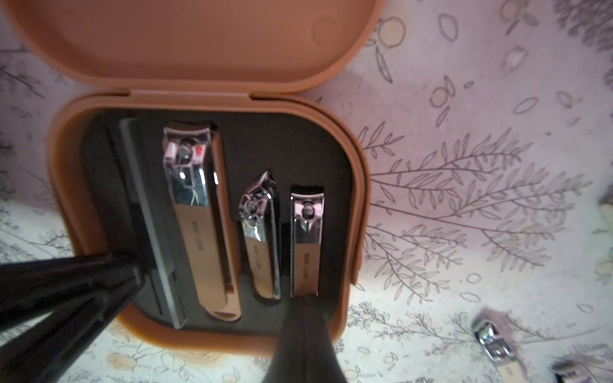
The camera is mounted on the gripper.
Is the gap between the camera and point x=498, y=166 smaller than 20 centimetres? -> Yes.
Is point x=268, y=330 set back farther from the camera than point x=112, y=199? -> Yes.
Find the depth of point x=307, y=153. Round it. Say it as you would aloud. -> Eight centimetres.
